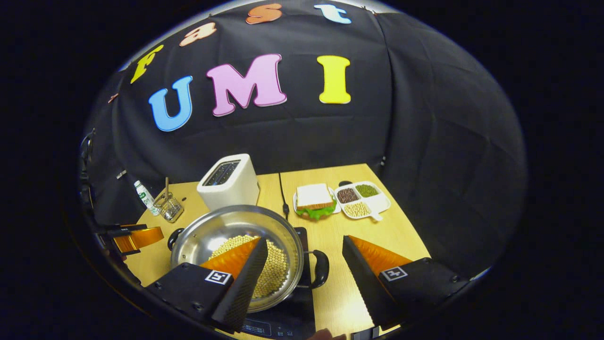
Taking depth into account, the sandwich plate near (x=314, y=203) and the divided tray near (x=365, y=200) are 16.1 cm apart.
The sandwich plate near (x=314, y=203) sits 41.7 cm from the camera.
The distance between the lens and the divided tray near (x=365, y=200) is 43.3 cm.
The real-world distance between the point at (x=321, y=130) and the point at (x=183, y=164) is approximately 83.4 cm.
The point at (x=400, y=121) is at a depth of 69.4 cm.
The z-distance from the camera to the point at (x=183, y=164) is 71.8 cm.
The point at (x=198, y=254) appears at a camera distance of 22.2 cm.
